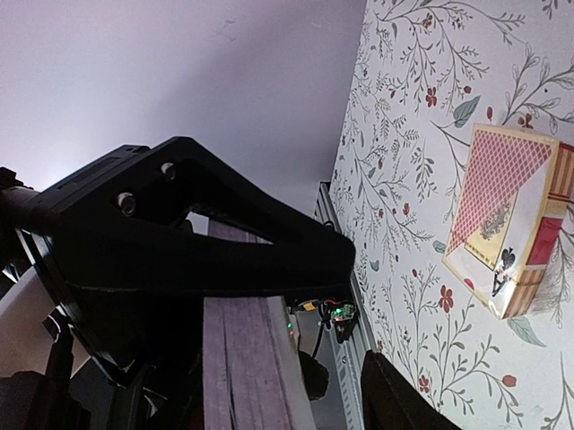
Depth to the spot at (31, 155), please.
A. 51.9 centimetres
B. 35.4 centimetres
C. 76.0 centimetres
A
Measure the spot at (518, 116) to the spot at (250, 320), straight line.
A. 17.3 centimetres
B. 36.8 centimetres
A
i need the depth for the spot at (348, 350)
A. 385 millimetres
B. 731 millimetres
A
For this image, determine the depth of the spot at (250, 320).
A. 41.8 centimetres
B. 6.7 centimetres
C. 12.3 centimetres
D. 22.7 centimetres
B
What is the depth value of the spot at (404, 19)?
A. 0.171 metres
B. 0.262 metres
B
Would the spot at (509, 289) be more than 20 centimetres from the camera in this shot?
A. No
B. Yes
A
